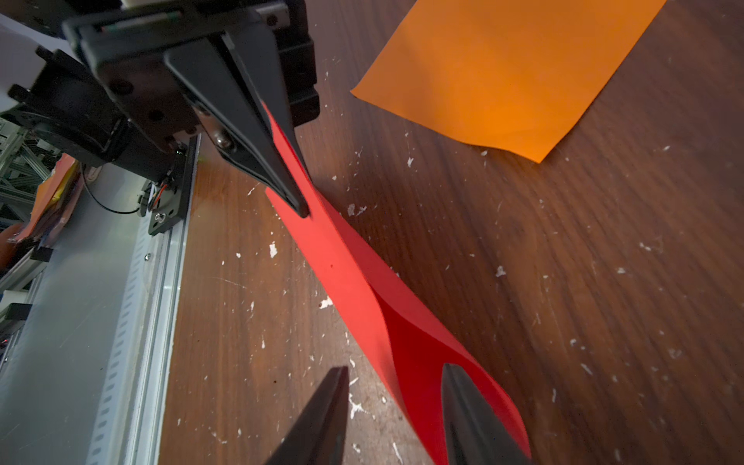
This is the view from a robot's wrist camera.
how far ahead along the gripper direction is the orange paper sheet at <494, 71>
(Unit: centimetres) Still 15.3 cm.
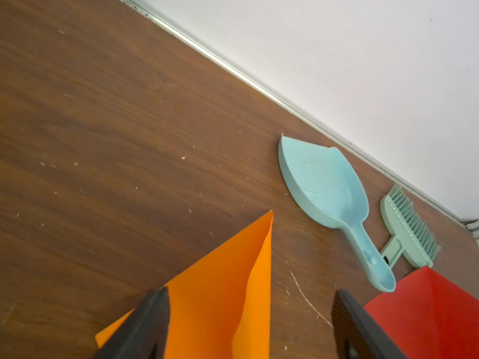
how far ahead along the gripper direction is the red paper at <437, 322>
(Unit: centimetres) Still 14.6 cm.
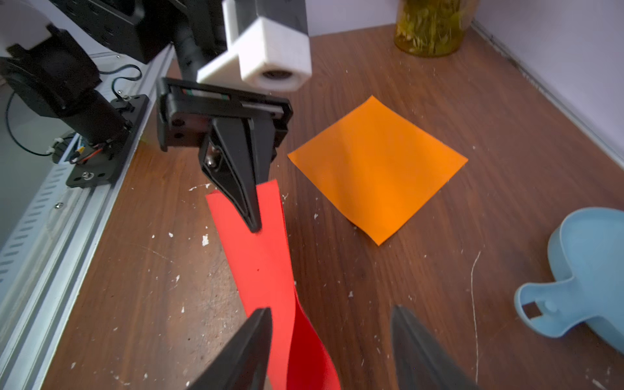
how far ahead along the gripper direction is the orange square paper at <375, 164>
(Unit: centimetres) Still 25.1 cm.
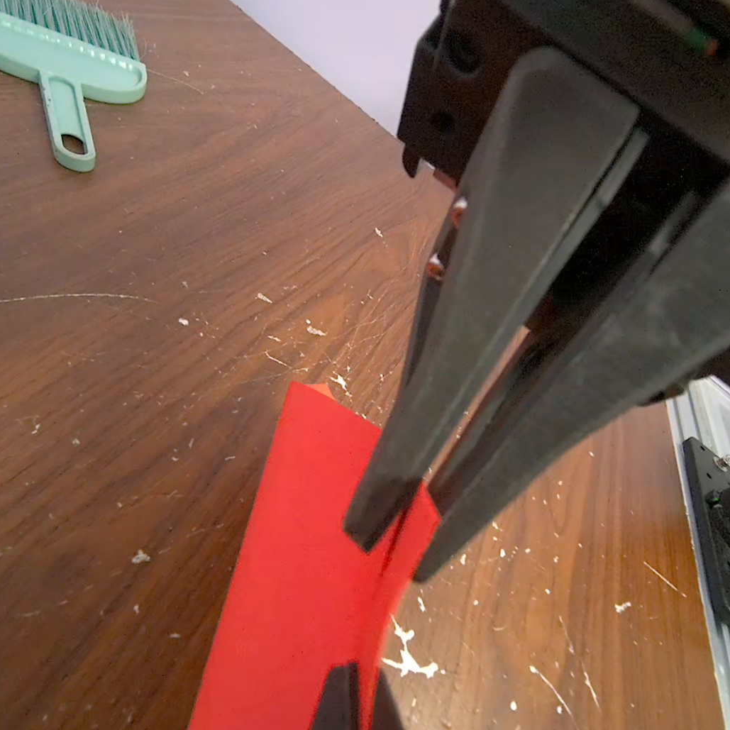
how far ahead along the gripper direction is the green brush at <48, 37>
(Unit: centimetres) Still 31.7 cm.
